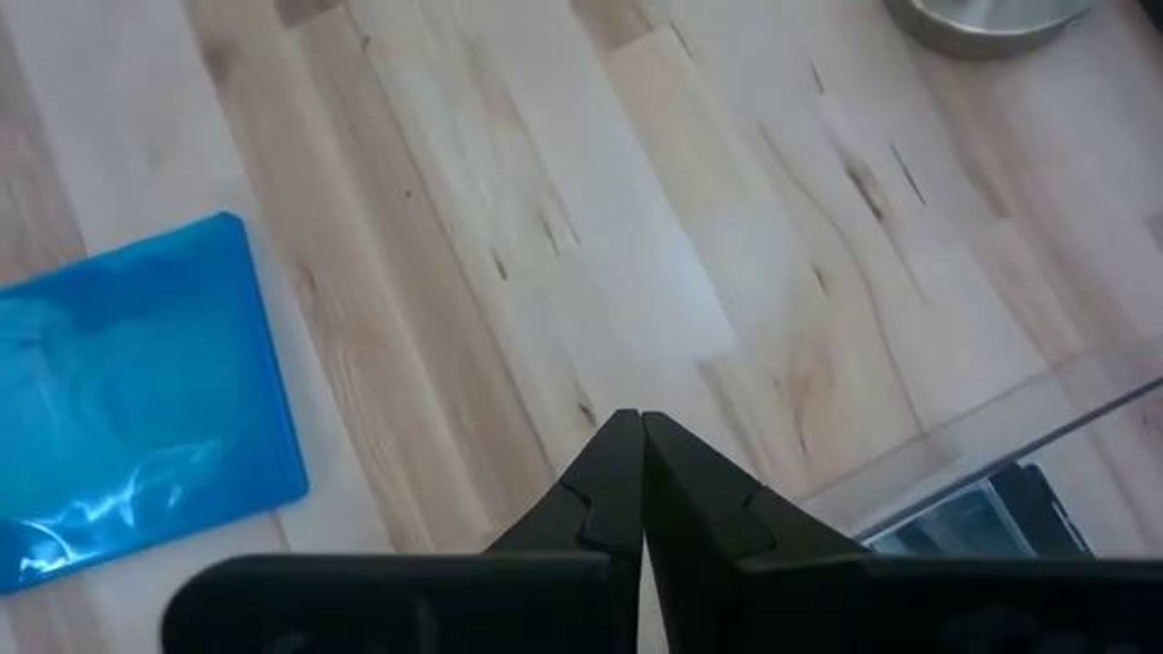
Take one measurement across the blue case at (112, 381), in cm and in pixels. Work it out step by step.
Physical span ≈ 13.9 cm
Opposite edges: (75, 263), (164, 540)
Span in pixels = √((164 − 75)² + (540 − 263)²) = 291 px
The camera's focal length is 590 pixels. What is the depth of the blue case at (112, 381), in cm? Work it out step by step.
Depth = focal length × physical span / span in pixels = 590 × 13.9 / 291 = 28.2 cm
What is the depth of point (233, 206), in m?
0.28
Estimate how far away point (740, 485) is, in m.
0.07
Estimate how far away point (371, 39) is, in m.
0.29
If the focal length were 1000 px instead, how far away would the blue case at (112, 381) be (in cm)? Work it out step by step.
Depth = focal length × physical span / span in pixels = 1000 × 13.9 / 291 = 47.8 cm
